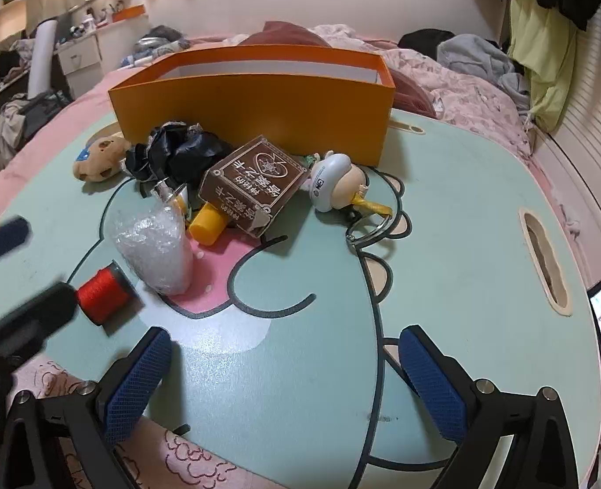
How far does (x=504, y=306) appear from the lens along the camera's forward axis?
0.405 ft

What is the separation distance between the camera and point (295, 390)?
99 mm

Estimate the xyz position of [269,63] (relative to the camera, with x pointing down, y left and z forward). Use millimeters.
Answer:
(-195, 30, 244)

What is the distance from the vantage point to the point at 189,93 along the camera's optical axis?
16.6 centimetres

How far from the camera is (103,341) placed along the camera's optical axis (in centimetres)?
10.3

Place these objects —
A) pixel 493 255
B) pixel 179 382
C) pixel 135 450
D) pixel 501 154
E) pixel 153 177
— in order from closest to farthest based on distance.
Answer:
pixel 135 450 → pixel 179 382 → pixel 493 255 → pixel 153 177 → pixel 501 154

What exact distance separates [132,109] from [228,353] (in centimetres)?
21.5

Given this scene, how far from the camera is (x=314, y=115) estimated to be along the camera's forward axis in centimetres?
16.9

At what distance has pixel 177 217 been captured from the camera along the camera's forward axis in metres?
0.112

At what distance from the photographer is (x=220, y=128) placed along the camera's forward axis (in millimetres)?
189

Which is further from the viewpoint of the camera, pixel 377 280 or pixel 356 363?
pixel 377 280

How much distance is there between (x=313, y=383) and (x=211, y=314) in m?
0.056

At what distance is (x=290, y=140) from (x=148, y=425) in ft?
0.635

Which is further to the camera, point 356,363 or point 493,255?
point 493,255

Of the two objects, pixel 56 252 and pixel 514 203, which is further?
pixel 514 203

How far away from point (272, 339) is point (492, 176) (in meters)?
0.245

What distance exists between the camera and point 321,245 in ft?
0.482

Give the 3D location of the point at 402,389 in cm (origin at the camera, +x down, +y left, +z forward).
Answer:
(6.2, -4.5, 9.9)

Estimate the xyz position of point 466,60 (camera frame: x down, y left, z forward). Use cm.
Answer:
(-69.0, -63.5, 69.3)

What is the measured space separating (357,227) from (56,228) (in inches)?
8.98

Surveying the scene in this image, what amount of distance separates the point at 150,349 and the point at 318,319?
73 millimetres

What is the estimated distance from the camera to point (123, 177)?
0.615ft

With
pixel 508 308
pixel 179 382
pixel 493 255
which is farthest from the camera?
pixel 493 255
